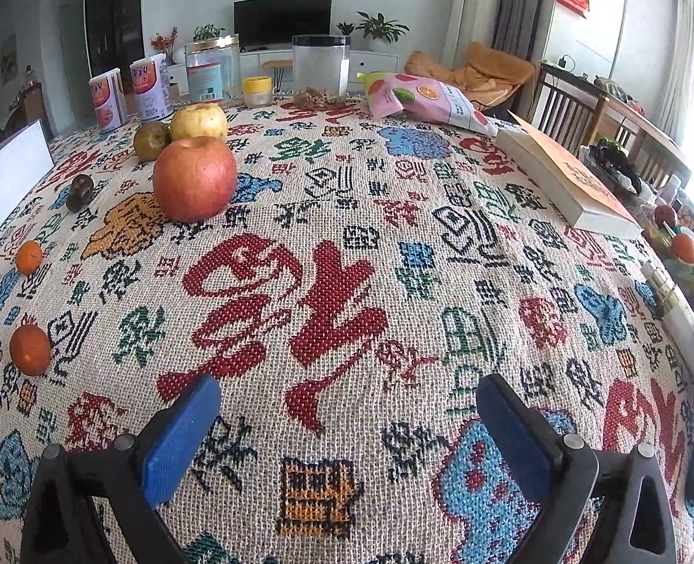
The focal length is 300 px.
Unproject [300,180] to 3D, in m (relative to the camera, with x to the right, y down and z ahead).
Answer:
(-0.038, -0.084, 0.241)

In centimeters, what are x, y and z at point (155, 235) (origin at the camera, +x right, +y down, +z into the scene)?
(-14.1, -3.5, 19.0)

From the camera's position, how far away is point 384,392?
0.13m

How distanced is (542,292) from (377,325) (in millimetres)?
120

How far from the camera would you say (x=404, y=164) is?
27.6cm

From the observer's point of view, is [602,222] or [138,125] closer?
[602,222]

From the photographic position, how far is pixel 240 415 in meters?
0.12

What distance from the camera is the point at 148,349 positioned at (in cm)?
13.4

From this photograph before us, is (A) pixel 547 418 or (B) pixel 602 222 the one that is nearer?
(A) pixel 547 418

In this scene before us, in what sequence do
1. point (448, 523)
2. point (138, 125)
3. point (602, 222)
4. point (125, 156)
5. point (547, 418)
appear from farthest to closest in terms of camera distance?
point (138, 125) → point (125, 156) → point (602, 222) → point (547, 418) → point (448, 523)

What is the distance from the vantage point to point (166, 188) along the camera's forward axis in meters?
0.17

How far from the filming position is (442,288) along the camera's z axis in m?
0.17

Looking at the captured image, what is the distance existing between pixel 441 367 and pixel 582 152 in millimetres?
748

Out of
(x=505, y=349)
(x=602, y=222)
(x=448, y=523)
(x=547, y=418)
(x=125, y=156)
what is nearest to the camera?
(x=448, y=523)

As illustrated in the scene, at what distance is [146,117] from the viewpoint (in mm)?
365

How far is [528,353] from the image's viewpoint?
147 millimetres

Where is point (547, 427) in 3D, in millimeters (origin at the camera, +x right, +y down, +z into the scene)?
(56, 40, 64)

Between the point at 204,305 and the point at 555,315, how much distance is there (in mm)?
216

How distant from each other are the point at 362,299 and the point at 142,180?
0.838 feet

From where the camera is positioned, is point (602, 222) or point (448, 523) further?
point (602, 222)

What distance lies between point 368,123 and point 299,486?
385 millimetres

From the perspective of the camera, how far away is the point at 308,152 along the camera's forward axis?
282 millimetres

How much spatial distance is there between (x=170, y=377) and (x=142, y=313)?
0.05m
